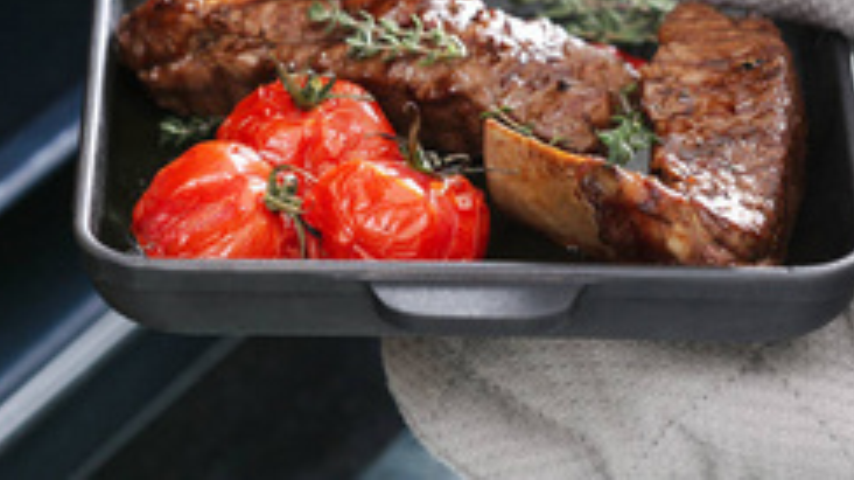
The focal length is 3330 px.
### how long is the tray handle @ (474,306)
Approx. 6.2 centimeters.

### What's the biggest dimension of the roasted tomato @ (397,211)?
Approx. 6.0 centimeters.

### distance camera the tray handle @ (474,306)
Approx. 105.0 centimeters.

